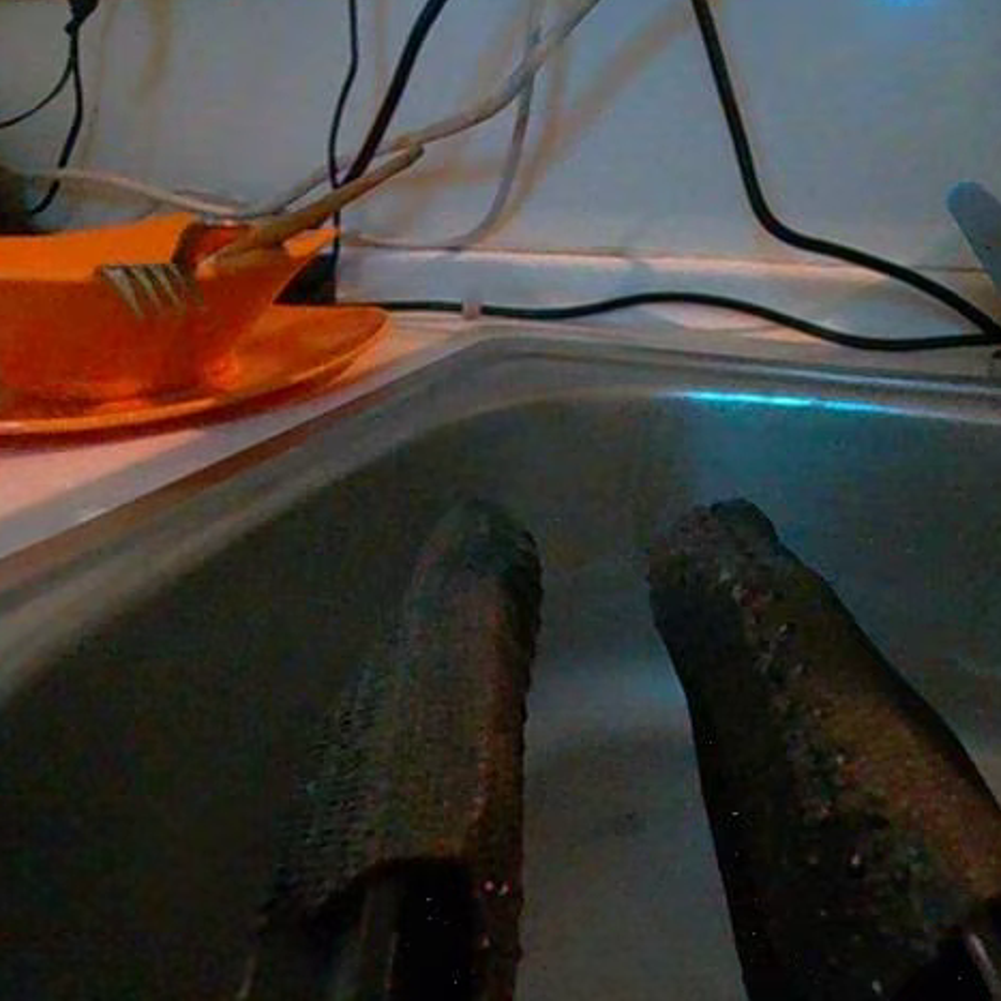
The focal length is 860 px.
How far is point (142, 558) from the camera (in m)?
0.232
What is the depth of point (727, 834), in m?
0.074
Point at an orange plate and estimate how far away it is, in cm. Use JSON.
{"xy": [335, 335], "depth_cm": 39.7}
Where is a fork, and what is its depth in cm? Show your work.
Location: (153, 288)
Endpoints: (123, 300), (421, 157)
Apparent size = √((421 − 123)² + (300 − 157)²) = 331 px
Real size ≈ 11.1 cm
Depth = focal length × real size / apparent size = 860 × 11.1 / 331 = 28.8 cm
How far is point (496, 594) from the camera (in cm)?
8.1
